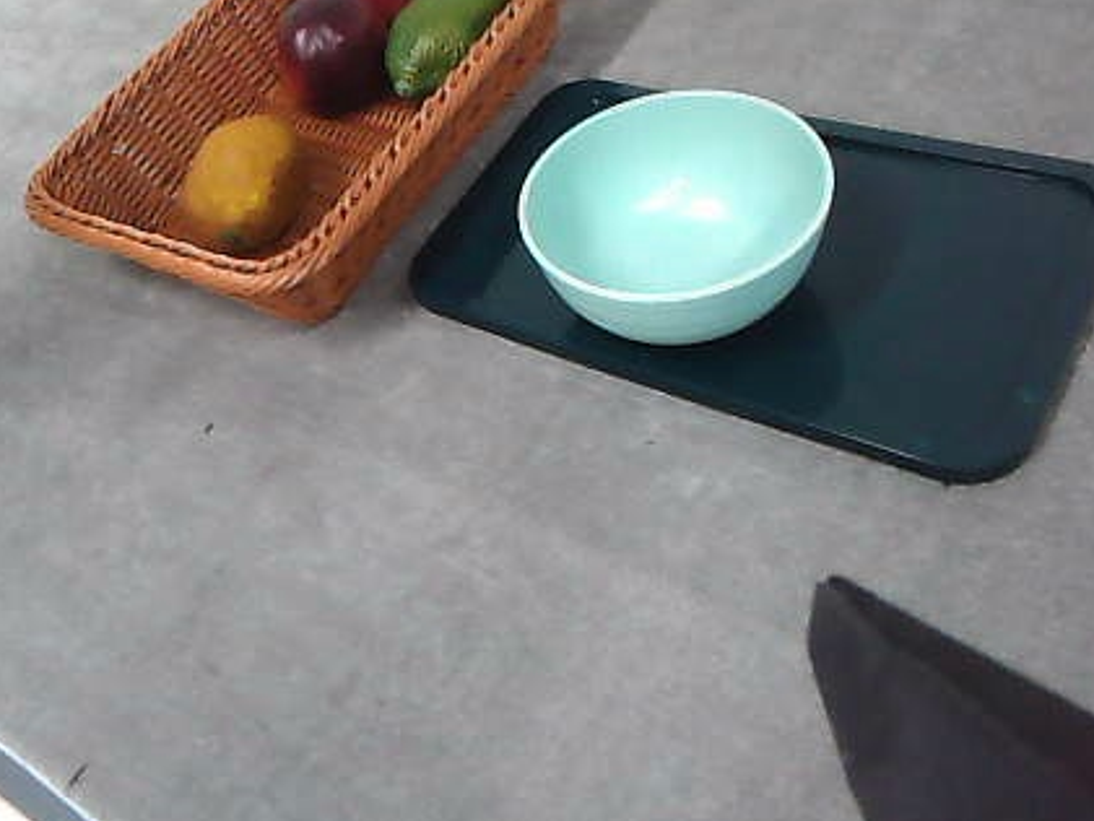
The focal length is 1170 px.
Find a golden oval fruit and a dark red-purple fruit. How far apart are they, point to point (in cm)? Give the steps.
Golden oval fruit: pixel (242, 177), depth ≈ 54.6 cm
Dark red-purple fruit: pixel (328, 48), depth ≈ 59.5 cm
Gap across the image ≈ 8.2 cm
Depth gap = 59.5 − 54.6 = 4.9 cm
Distance = √(gap across the image² + depth gap²) = √(8.2² + 4.9²) = 9.6 cm
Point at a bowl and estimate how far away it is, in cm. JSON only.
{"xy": [674, 216], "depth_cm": 50.8}
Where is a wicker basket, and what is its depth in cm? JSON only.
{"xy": [152, 136], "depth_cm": 62.5}
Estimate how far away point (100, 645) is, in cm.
46.6
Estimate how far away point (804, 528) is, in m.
0.41
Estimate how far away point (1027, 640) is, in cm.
36.8
